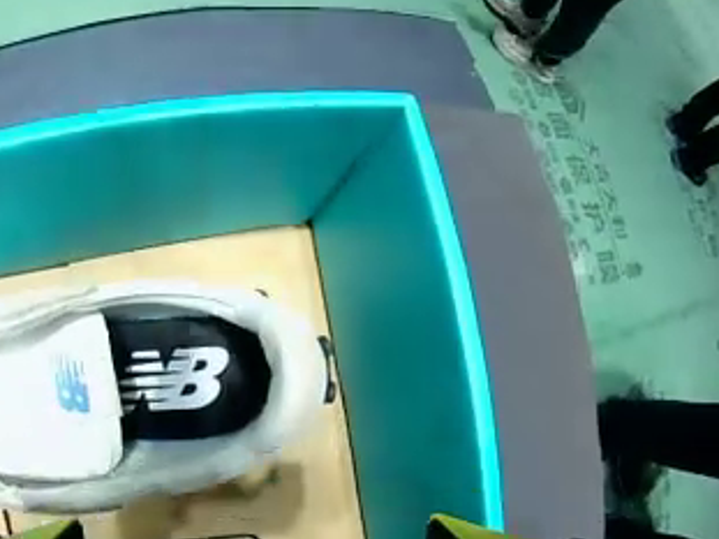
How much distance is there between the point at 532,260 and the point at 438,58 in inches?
49.46

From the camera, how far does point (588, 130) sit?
1638 mm

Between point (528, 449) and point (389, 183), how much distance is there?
0.241 metres

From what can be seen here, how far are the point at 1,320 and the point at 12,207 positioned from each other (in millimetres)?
48

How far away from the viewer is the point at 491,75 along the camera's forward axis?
151.4 cm

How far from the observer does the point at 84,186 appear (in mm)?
166

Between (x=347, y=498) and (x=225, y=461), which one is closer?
(x=225, y=461)

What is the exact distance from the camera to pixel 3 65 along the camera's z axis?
97.7 cm

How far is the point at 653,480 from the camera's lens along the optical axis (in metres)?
1.407

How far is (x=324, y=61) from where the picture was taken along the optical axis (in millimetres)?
1284

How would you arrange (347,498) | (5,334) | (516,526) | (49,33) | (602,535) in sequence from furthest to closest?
1. (49,33)
2. (602,535)
3. (516,526)
4. (347,498)
5. (5,334)

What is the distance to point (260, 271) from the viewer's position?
279mm

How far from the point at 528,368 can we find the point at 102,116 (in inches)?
12.58

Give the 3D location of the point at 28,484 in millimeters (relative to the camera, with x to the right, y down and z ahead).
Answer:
(-119, 76, 136)

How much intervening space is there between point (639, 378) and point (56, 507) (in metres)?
1.735

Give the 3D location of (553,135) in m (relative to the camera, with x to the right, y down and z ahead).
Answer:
(0.673, -0.468, 1.548)

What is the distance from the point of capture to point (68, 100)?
101.8 cm

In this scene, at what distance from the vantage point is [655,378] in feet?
4.938

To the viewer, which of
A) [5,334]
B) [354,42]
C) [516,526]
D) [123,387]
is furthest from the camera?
[354,42]

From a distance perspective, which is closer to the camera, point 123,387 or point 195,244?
point 123,387

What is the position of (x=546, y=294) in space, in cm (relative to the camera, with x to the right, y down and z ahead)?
(14.9, 1.5, 36.9)

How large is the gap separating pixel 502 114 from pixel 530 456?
0.902 feet

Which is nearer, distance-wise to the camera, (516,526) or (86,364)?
(86,364)
